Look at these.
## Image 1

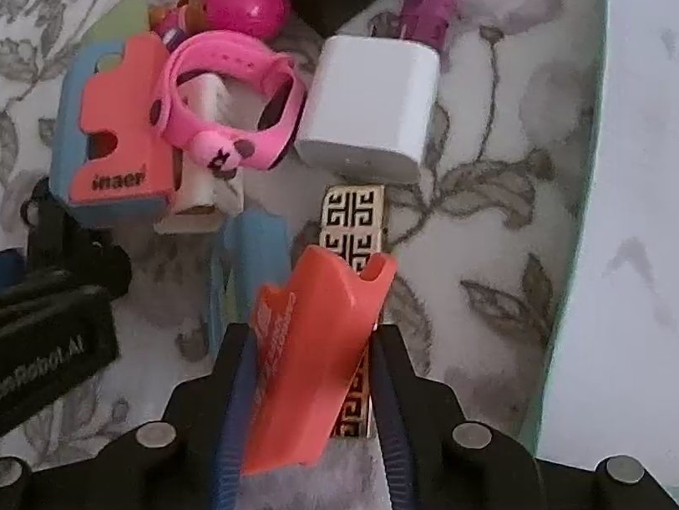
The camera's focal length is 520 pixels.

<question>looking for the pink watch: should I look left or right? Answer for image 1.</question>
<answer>Left</answer>
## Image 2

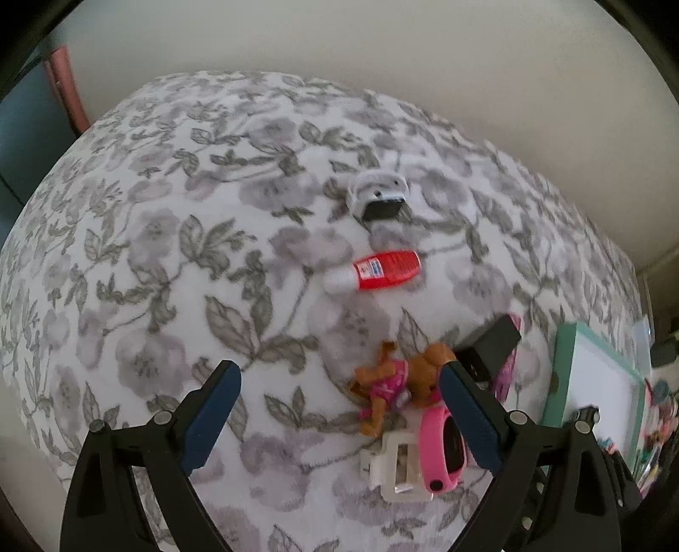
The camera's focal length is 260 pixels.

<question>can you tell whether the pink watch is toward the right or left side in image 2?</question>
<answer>Right</answer>
